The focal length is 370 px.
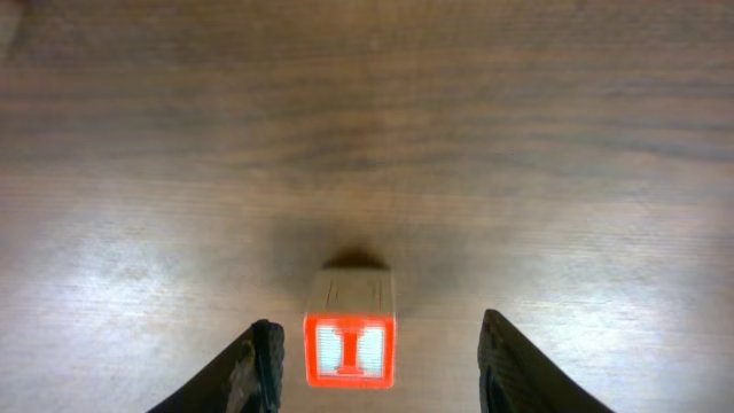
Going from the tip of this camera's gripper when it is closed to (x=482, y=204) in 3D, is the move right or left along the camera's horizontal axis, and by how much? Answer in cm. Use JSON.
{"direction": "right", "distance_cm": 4.4}

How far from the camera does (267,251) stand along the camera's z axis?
148 millimetres

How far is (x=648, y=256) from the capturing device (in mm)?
144

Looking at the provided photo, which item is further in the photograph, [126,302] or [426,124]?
[126,302]

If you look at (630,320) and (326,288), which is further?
(630,320)

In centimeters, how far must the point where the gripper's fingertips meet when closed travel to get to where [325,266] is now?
5.8

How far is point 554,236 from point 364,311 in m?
0.080

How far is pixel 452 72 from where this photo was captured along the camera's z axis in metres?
0.124

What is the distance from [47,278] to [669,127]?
0.247 m

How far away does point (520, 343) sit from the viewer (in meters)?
0.074

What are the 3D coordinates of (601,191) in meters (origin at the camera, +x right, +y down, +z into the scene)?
(0.086, -0.006, 0.135)

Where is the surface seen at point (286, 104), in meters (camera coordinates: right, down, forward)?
(-0.028, -0.035, 0.129)

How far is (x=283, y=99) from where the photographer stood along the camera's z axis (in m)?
0.129

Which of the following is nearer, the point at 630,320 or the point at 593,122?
the point at 593,122

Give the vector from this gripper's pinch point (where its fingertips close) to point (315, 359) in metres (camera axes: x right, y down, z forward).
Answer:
(-0.016, 0.016, 0.026)

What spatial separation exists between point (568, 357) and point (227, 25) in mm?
188

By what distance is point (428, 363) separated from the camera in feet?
0.547

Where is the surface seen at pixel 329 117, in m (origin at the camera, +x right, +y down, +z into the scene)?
(-0.013, -0.031, 0.130)

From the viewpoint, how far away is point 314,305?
122mm

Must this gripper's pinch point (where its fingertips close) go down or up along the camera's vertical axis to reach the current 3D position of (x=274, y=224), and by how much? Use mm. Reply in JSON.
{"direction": "up", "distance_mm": 27}

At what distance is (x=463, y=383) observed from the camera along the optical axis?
170mm

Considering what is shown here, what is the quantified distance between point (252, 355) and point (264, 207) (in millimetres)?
73

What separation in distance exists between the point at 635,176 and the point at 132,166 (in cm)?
18.4

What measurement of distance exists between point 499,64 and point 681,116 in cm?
6.6

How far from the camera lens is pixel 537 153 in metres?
0.132
